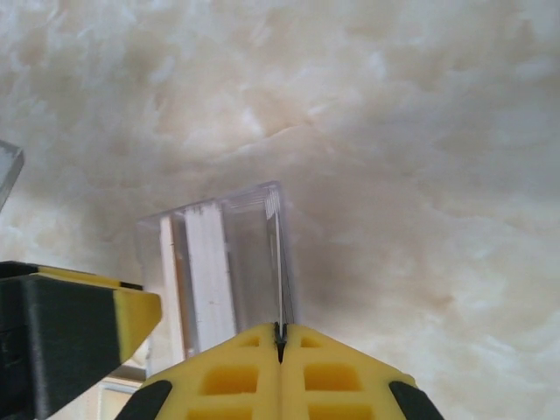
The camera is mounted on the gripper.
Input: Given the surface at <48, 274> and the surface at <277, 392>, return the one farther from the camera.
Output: The surface at <48, 274>
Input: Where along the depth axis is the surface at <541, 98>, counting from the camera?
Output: Around 17.4 centimetres
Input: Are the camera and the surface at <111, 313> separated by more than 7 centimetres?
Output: Yes
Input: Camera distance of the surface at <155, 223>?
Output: Around 20.0 centimetres
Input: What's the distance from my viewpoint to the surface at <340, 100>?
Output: Around 21.1 centimetres
